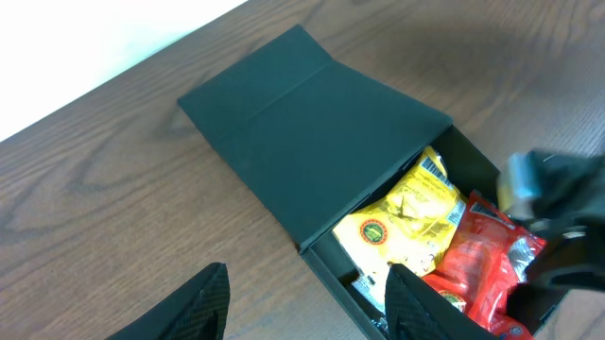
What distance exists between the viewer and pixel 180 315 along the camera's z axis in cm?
6.2

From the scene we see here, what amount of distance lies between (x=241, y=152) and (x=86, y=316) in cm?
22.8

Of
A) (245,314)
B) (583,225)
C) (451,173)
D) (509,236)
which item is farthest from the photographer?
(451,173)

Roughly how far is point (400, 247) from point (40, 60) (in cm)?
43.9

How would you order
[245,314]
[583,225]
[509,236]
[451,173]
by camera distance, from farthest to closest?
[451,173] > [245,314] > [509,236] > [583,225]

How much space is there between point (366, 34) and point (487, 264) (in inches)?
13.19

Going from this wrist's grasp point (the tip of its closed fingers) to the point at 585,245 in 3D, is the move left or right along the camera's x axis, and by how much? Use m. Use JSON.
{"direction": "right", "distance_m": 0.187}

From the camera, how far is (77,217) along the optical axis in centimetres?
33.5

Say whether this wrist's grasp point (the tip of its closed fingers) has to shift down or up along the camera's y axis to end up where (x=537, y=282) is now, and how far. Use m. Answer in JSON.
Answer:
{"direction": "down", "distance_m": 0.058}

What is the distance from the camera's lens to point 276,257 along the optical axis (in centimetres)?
33.7

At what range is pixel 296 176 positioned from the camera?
1.002 feet

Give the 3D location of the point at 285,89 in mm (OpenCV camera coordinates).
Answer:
(-25, -104, 394)

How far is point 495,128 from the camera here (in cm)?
40.8

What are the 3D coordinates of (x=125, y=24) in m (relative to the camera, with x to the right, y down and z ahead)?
(-0.219, -0.178, 0.370)

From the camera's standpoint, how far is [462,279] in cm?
28.6

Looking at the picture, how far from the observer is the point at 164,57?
1.331 ft

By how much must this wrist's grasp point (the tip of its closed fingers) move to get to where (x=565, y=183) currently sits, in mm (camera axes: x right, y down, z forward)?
(152, -26, 80)

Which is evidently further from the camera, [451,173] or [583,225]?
[451,173]

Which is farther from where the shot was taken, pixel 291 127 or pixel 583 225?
pixel 291 127

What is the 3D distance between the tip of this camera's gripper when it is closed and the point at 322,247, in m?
0.216

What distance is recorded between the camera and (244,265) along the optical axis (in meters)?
0.332

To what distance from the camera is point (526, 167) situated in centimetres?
19.5

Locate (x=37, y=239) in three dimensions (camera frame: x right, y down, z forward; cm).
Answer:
(-28.7, 7.4, 32.5)

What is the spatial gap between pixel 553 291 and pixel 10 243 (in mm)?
531

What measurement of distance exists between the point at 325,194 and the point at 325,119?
10.1 cm

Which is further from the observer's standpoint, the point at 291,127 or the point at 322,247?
the point at 291,127

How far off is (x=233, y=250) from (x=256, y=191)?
81 millimetres
